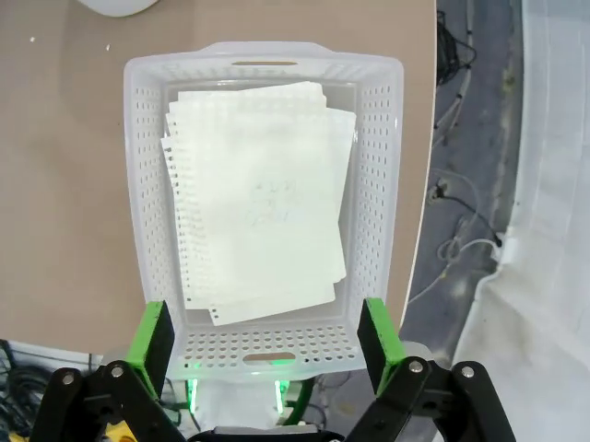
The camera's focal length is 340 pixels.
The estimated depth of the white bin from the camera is 286 mm.
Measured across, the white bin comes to 212 mm.
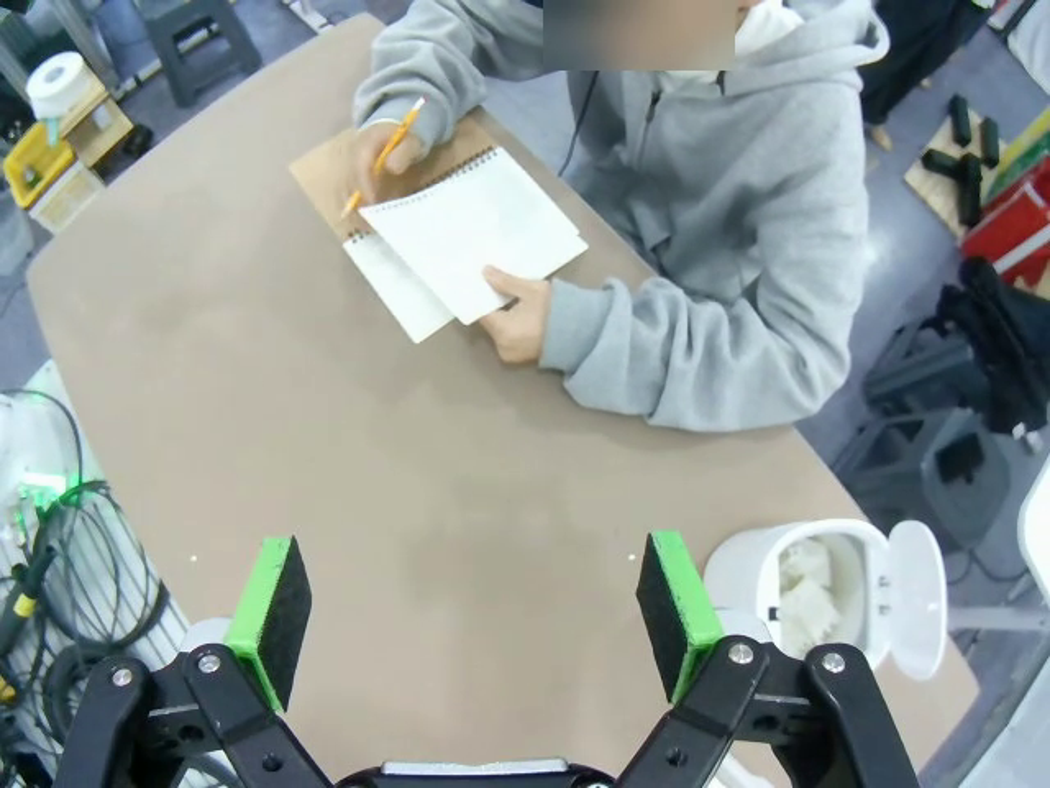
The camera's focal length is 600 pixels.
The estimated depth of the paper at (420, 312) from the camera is 585 mm.
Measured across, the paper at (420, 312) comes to 42 mm.
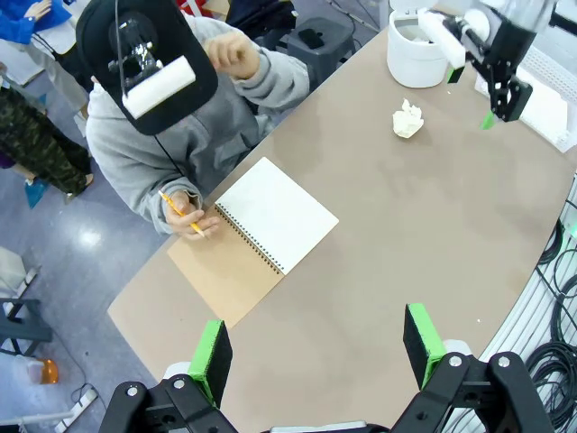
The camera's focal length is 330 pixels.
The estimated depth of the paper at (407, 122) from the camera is 618 mm.
